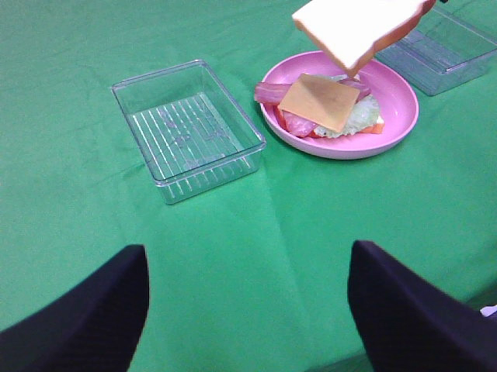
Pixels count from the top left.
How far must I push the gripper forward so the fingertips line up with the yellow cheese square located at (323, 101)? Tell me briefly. Approximately 0.39 m.
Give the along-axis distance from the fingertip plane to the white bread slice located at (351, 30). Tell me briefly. About 0.30 m.
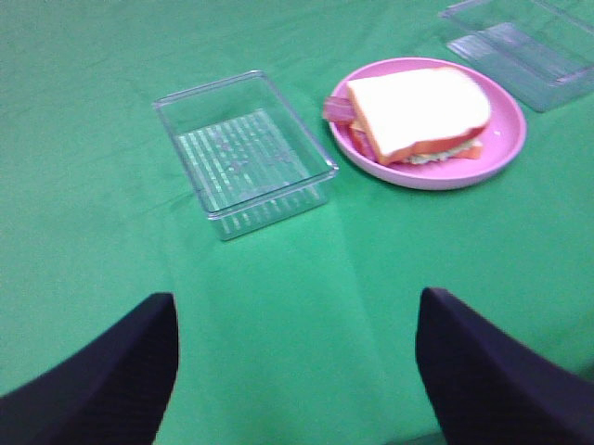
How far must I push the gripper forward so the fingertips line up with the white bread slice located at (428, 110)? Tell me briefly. Approximately 0.38 m.
